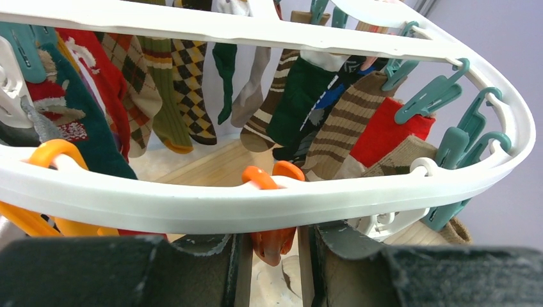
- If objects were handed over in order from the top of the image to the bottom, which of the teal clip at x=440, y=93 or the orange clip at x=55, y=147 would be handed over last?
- The orange clip
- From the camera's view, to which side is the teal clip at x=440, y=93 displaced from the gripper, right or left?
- Right
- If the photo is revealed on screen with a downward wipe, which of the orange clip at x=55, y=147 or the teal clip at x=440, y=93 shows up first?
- The teal clip
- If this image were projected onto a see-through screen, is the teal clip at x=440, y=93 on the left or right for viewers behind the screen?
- Left
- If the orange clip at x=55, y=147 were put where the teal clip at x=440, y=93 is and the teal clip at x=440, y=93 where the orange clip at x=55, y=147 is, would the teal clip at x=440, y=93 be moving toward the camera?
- Yes
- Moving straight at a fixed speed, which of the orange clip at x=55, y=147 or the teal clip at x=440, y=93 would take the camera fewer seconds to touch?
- The orange clip
